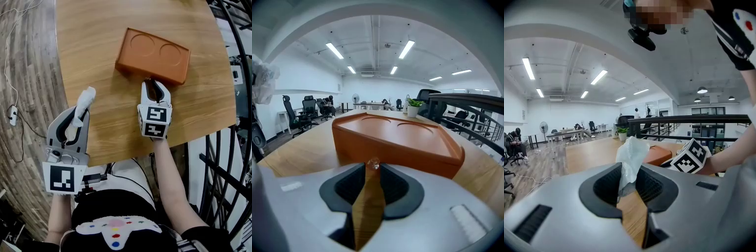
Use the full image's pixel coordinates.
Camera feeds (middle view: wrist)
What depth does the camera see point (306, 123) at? 1.47 m
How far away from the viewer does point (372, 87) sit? 5.53 m
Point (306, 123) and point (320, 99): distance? 2.22 m
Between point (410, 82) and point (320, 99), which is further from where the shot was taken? point (410, 82)
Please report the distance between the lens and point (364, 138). 0.12 m
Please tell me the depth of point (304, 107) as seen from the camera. 1.89 m
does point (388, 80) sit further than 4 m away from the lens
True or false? true
